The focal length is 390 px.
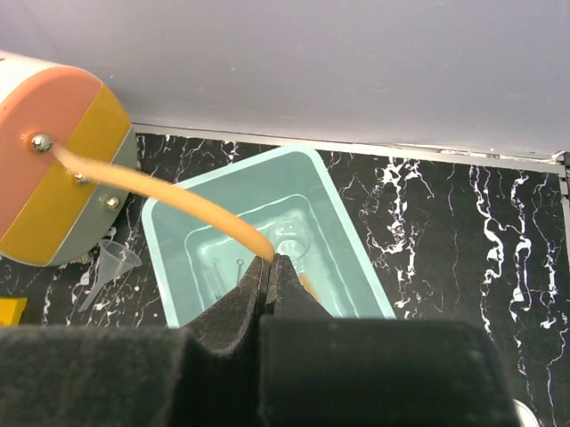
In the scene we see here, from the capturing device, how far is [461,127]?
1.862ft

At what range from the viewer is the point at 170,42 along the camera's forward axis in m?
0.499

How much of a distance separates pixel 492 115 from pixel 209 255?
1.462 ft

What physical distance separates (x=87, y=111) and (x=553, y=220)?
641 mm

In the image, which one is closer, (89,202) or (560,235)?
(89,202)

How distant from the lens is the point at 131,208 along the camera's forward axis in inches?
23.46

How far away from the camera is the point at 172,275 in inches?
16.65

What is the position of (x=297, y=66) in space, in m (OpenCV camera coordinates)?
(0.016, -0.192, 0.504)

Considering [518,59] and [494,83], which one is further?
[494,83]

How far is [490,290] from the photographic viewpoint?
518 millimetres

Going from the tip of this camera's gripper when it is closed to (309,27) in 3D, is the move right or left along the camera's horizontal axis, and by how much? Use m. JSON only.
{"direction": "right", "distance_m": 0.034}

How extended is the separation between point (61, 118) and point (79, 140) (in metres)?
0.034

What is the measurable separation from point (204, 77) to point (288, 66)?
0.127 meters

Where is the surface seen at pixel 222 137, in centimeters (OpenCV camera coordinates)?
(-10.4, -12.5, 64.0)

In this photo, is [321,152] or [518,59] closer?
[518,59]

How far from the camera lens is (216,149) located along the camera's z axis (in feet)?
2.074

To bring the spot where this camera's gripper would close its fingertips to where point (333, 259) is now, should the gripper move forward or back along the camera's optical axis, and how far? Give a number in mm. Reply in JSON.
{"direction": "forward", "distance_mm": 356}

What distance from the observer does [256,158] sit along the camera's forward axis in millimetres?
450

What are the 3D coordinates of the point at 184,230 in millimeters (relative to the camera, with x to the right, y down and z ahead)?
(-133, 23, 515)

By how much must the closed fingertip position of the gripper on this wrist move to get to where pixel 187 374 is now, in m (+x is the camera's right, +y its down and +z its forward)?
(-0.004, -0.003, -0.110)

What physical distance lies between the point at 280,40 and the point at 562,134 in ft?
1.394

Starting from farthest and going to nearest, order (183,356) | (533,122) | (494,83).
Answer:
1. (533,122)
2. (494,83)
3. (183,356)

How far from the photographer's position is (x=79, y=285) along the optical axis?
1.823 ft

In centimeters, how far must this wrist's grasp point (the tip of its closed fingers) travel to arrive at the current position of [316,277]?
39.5

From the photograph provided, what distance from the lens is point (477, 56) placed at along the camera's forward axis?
44.6cm

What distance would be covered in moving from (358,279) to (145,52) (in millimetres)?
407

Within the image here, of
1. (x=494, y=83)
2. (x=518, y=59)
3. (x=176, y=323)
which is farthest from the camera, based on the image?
(x=494, y=83)
